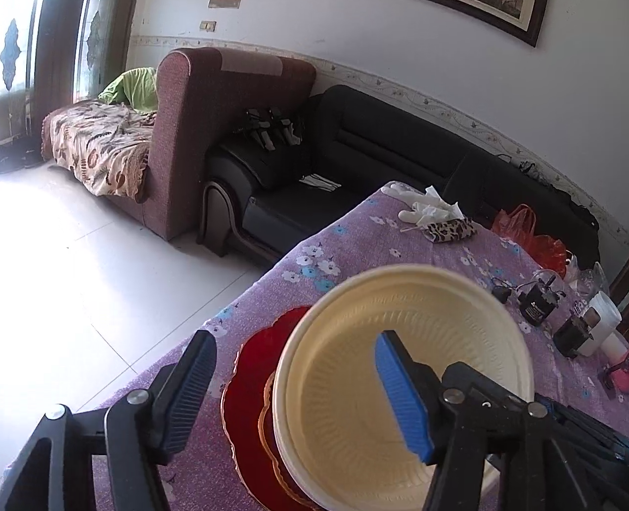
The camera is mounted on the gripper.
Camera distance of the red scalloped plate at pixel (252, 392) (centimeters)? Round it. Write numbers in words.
nineteen centimetres

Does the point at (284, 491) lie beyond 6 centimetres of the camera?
yes

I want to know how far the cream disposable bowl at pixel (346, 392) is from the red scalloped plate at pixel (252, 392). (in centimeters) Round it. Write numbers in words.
seven centimetres

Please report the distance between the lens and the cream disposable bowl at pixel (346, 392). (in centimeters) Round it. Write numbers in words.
sixteen centimetres

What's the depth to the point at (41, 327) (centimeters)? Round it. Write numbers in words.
eighty-one centimetres

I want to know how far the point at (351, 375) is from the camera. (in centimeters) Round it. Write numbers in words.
sixteen centimetres

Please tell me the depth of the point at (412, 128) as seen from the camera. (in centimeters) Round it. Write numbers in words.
one hundred forty-two centimetres

